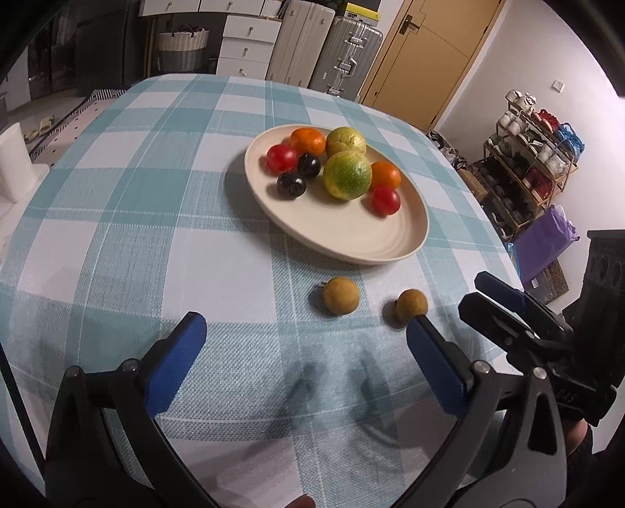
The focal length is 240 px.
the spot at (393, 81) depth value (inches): 78.7
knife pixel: can't see any knife
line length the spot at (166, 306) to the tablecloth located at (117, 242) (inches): 3.1
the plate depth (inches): 9.7
